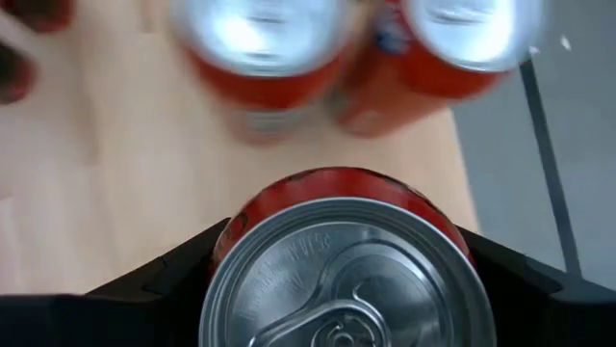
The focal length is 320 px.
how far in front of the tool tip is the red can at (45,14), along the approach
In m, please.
0.257 meters.
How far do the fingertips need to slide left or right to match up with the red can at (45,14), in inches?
10.9 inches to the left.
